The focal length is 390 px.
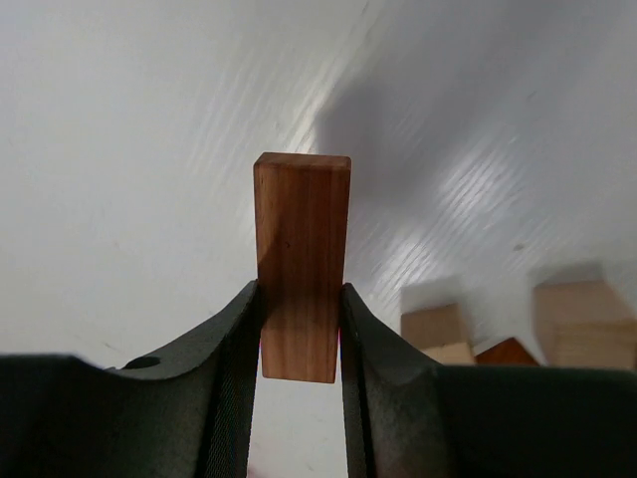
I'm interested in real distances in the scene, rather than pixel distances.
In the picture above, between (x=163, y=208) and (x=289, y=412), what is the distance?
15.2 cm

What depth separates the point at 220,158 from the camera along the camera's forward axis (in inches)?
7.29

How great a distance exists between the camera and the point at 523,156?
0.159 metres

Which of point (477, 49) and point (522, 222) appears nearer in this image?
point (477, 49)

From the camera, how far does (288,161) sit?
0.116m

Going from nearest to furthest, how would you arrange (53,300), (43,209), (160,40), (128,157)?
(160,40) < (128,157) < (43,209) < (53,300)

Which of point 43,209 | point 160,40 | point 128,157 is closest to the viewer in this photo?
point 160,40

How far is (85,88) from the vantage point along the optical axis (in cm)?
18.3

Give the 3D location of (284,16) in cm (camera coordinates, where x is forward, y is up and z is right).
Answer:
(15.3, 8.9, -1.3)

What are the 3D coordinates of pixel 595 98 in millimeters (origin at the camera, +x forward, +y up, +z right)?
(144, 54, 105)

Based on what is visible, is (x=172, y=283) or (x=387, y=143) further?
(x=172, y=283)

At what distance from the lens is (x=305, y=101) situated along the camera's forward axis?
0.166 metres

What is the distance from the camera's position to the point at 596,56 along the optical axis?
139 millimetres

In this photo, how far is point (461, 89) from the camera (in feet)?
0.499

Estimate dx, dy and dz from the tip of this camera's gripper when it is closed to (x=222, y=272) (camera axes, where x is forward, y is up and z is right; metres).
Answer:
(0.065, 0.001, -0.046)

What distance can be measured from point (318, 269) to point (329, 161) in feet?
0.116

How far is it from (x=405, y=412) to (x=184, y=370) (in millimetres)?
39

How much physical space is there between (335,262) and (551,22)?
11.5 cm

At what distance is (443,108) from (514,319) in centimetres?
10.9

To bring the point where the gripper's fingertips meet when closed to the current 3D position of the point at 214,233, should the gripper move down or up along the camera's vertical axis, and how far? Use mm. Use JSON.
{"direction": "up", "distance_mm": 22}

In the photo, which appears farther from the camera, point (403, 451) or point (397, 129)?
point (397, 129)

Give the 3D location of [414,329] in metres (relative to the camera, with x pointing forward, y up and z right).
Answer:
(0.192, -0.043, 0.048)

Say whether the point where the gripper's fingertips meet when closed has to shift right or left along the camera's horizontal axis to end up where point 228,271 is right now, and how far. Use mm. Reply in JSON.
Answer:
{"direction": "left", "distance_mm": 43}

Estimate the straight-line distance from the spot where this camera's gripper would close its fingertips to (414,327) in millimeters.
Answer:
74

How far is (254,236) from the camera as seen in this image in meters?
0.200

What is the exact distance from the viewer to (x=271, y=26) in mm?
156

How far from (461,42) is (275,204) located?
96mm
